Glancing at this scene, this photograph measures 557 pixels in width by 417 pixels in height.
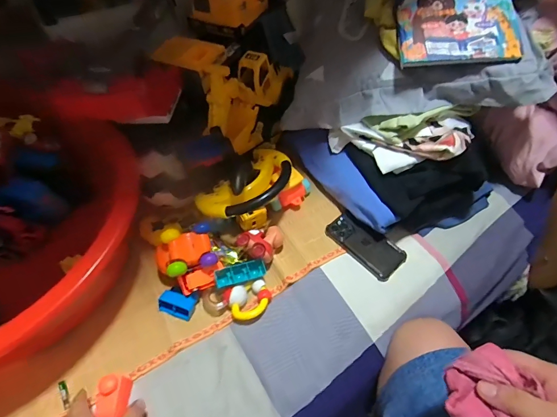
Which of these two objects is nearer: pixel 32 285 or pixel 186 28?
pixel 32 285

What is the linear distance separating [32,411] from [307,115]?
0.667 metres

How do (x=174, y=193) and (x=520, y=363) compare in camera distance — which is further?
(x=174, y=193)

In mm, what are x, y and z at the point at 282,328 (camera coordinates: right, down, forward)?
(7, 194, 592)

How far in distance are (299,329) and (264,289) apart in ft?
0.299

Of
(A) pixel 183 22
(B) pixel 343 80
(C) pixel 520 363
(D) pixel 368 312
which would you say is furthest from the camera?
(A) pixel 183 22

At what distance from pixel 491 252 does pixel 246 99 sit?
2.002 ft

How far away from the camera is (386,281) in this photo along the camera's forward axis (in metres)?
0.632

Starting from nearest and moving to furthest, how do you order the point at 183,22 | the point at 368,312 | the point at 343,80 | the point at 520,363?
the point at 520,363 < the point at 368,312 < the point at 343,80 < the point at 183,22

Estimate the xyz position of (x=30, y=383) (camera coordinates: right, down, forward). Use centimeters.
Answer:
(-37.8, 26.6, 56.9)

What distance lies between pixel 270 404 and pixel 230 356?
3.69 inches

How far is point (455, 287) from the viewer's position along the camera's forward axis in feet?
2.151

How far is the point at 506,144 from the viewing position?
0.675 metres

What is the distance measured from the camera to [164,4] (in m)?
0.899

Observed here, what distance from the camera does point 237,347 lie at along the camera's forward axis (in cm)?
59.0

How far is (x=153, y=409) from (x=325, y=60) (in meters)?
0.658

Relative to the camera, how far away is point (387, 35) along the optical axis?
625mm

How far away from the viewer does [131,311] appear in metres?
0.658

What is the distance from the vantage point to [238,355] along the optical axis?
58.6cm

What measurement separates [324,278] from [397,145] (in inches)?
10.68

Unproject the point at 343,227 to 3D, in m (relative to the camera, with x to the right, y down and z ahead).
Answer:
(0.125, 0.035, 0.686)

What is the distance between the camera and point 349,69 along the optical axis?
26.18 inches

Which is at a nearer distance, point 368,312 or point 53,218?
point 368,312
